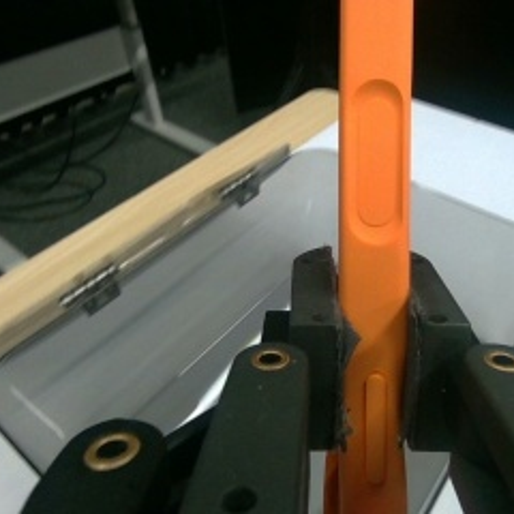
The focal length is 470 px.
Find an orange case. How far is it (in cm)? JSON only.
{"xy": [375, 215], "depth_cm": 8.3}
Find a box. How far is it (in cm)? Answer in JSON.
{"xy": [217, 311], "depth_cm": 33.4}
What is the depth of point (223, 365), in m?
0.30
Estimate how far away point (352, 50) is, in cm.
8.0
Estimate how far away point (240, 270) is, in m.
0.36
